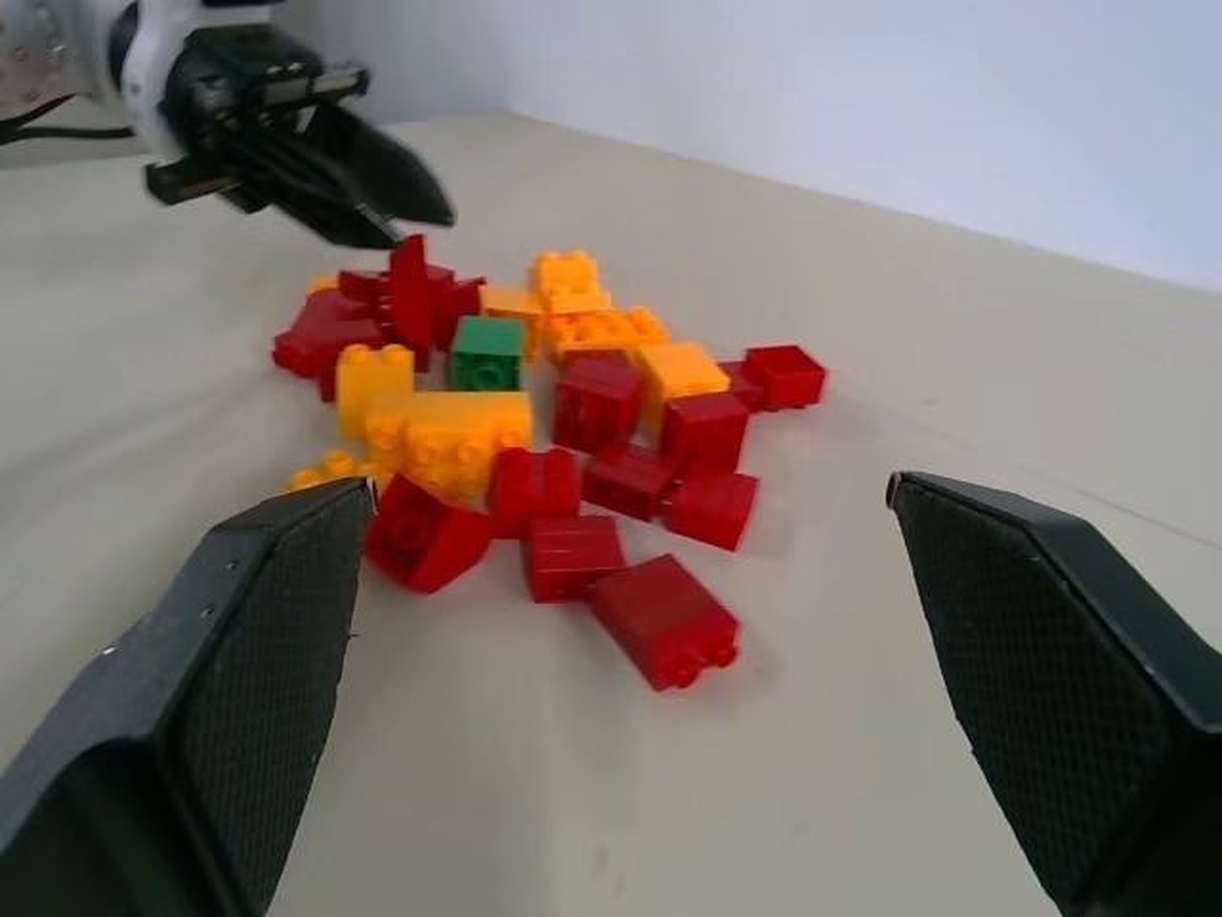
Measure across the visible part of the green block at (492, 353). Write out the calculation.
Physical size ≈ 3.1 cm
Endpoints: (451, 353), (522, 353)
Apparent size = 522 − 451 = 71 px
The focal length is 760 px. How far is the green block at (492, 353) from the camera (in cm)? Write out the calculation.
Depth = focal length × physical size ÷ apparent size = 760 × 3.1 ÷ 71 = 33.2 cm
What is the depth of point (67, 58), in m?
0.283
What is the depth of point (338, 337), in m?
0.343
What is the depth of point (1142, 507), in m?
0.323
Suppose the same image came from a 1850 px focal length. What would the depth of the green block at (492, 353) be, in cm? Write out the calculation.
Depth = focal length × physical size ÷ apparent size = 1850 × 3.1 ÷ 71 = 80.8 cm
